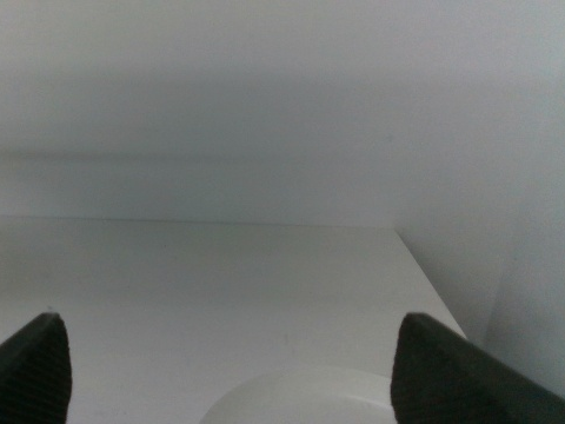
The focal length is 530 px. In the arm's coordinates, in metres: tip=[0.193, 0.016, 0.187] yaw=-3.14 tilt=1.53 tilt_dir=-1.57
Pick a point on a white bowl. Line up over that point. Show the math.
White bowl: at (299, 398)
Where the gripper would land: below the picture
Error right in the picture ≈ 0.068 m
Error up in the picture ≈ 0.196 m
Picture right, in the arm's axes = (cos(yaw), sin(yaw)) = (cos(-3.14), sin(-3.14)) = (-1.000, -0.002)
Picture up, in the arm's axes = (-sin(yaw), cos(yaw)) = (0.002, -1.000)
Move = error right × picture right + error up × picture up = 0.068 × (-1.000, -0.002) + 0.196 × (0.002, -1.000) = (-0.068, -0.196) m
New position = tip + move = (0.193, 0.016) + (-0.068, -0.196) = (0.125, -0.180) m
Distance to move = √((-0.068)² + (-0.196)²) = 0.207 m
Lined up before moving (within 0.02 m)? 0.207 ≥ 0.02, so no
